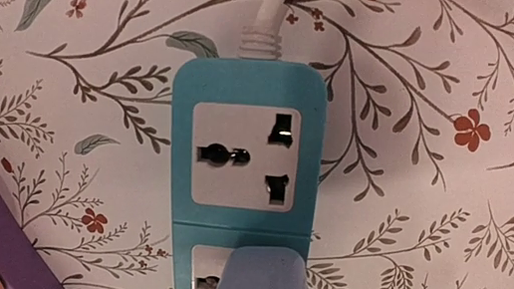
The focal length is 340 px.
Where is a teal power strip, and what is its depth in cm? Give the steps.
Position in the image: (214, 88)
Edges: (172, 201), (315, 204)
Apparent size = √((315 − 172)² + (204 − 201)²) = 143 px
True size ≈ 4.7 cm
Depth = focal length × true size / apparent size = 340 × 4.7 / 143 = 11.2 cm
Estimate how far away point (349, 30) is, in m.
0.121
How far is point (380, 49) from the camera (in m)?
0.121
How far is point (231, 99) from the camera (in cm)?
10.2
